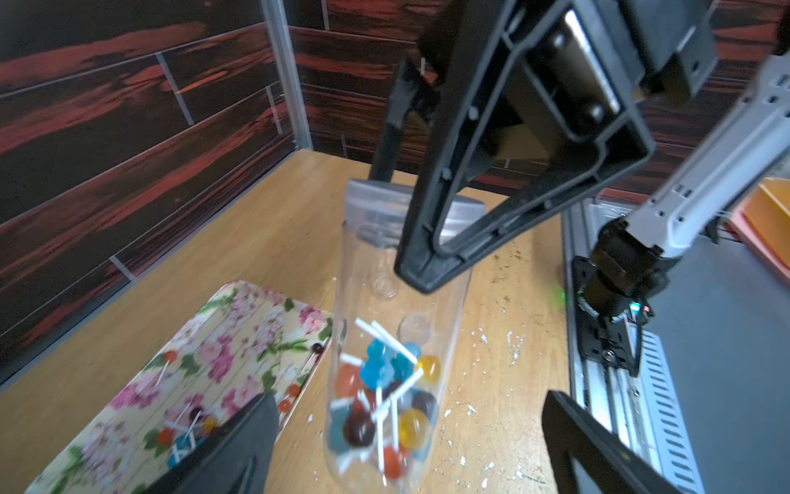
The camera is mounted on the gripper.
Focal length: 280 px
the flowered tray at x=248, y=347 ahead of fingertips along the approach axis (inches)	9.1
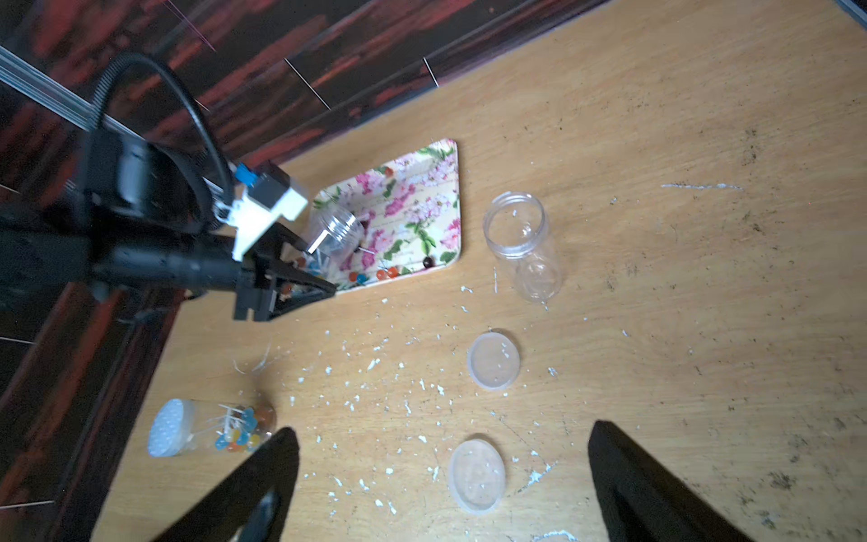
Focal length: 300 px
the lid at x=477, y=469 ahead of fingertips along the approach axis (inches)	4.6
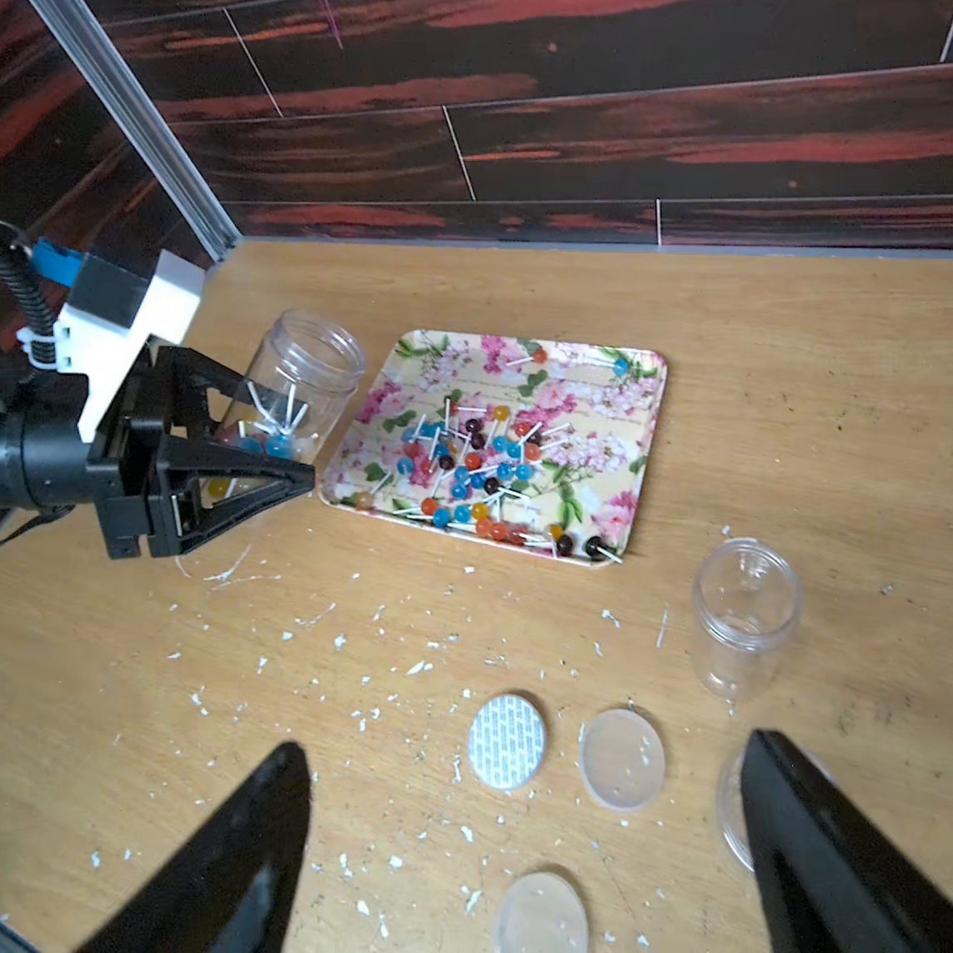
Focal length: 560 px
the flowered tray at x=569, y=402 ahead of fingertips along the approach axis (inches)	17.0
